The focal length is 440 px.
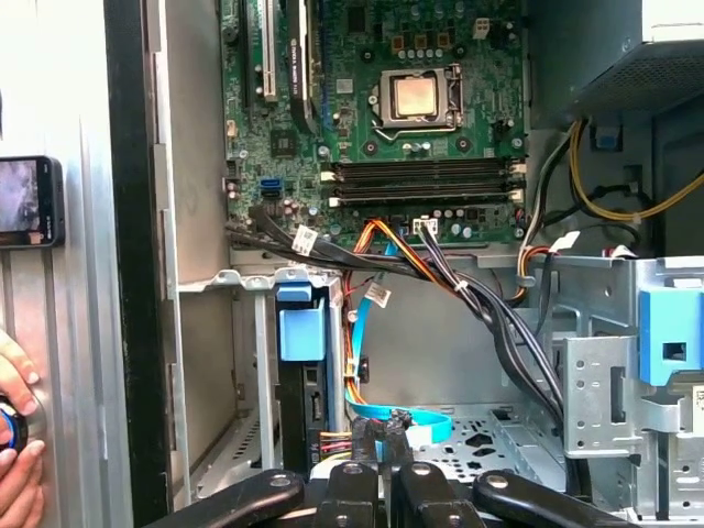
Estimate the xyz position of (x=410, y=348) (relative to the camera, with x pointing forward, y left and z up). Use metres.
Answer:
(0.381, -0.051, -0.069)

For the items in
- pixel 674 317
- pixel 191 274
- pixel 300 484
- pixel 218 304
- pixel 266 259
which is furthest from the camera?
pixel 266 259

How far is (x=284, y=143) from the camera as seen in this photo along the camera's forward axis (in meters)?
0.35

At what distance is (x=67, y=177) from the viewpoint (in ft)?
1.25

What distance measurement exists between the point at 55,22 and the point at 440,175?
36.1 cm

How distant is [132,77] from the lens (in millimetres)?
202

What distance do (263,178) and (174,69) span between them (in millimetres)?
105

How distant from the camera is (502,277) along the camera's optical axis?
1.200 ft

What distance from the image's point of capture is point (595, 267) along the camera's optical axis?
245 mm

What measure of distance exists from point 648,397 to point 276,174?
0.29m

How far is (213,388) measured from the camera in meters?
0.32

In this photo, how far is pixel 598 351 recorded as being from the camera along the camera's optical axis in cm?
21.0

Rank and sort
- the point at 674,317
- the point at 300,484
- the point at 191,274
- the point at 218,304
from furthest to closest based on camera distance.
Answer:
the point at 218,304 → the point at 191,274 → the point at 674,317 → the point at 300,484

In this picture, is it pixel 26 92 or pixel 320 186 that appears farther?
pixel 26 92

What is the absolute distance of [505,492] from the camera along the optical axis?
4.07 inches

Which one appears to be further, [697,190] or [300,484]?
[697,190]

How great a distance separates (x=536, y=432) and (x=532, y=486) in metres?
0.27

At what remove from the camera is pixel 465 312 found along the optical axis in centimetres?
37.7

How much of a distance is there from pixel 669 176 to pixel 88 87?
489 millimetres

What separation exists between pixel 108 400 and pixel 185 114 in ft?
0.89

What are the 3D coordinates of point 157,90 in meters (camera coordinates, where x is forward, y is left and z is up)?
(0.207, 0.093, 0.086)

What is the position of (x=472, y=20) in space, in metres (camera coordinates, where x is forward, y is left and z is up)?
(0.346, -0.097, 0.199)

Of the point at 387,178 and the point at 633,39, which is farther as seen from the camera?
the point at 387,178
